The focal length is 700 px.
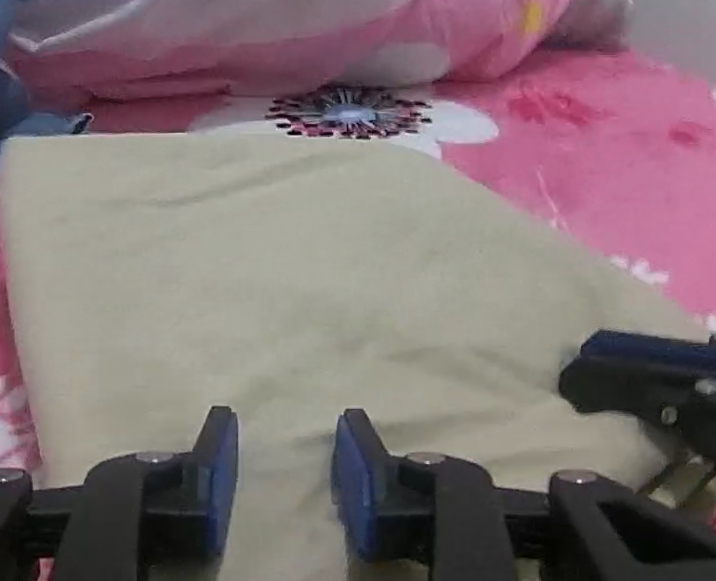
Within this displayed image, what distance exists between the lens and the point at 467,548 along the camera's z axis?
0.080 m

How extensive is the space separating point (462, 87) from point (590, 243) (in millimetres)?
310

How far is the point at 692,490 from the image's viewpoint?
190mm

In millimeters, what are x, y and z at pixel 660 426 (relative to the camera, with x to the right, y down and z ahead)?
(93, 41, 195)

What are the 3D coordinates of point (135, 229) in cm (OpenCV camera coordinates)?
(-7.3, -2.0, 22.1)

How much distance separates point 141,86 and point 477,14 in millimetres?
303

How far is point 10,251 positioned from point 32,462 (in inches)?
2.64

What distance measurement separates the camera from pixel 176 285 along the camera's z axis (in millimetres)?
205

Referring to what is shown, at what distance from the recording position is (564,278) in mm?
271

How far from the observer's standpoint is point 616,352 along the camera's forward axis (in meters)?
0.214

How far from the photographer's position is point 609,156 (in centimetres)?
52.7

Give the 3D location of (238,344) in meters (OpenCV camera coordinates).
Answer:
(-0.033, 0.015, 0.191)

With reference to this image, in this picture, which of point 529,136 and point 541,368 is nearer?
point 541,368

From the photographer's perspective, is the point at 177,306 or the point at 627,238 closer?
the point at 177,306

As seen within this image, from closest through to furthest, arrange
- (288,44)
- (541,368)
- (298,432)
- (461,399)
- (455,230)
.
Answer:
(298,432), (461,399), (541,368), (455,230), (288,44)

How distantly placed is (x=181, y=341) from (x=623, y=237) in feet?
0.955

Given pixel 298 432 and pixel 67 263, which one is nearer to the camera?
pixel 298 432

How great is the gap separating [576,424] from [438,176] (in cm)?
15.6

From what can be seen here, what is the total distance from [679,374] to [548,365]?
0.045 metres

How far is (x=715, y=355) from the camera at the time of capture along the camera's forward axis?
0.205 metres

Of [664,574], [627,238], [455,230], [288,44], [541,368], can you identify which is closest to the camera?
[664,574]

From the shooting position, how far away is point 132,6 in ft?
1.403

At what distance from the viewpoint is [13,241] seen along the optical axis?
19.9 cm
